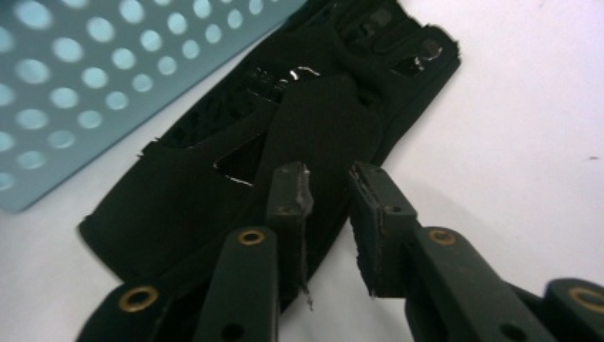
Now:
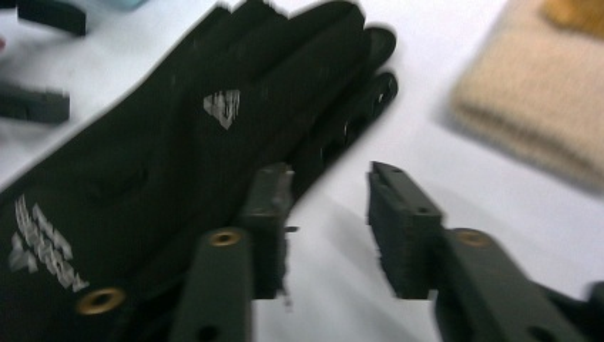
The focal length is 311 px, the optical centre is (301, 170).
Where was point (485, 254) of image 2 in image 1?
on the gripper
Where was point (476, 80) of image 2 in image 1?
out of view
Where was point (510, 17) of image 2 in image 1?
out of view
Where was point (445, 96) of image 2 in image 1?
out of view
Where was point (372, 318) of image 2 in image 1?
out of view
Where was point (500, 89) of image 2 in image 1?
out of view
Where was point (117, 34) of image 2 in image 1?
out of view
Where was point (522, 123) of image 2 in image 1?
out of view
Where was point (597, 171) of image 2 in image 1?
out of view
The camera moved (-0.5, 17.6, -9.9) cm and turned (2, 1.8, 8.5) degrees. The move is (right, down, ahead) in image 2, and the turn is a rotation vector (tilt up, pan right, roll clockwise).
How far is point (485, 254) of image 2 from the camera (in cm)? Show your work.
Match in image 1: it moves with the camera, so can't triangulate
Depth ≈ 6.2 cm
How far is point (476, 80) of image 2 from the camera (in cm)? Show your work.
Match in image 1: out of view, so can't triangulate
Depth ≈ 13.0 cm
